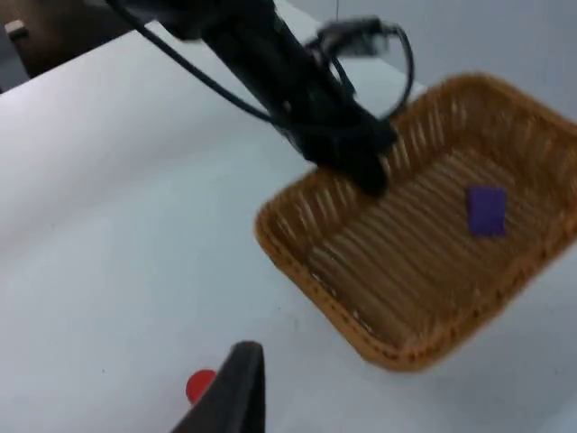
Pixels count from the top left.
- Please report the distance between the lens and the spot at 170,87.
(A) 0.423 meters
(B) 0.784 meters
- B
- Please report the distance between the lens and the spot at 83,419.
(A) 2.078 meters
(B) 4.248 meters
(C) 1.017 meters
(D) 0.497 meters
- D
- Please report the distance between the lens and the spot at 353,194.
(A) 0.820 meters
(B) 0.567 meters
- B
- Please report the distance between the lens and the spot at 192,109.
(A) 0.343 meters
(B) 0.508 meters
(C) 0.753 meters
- C
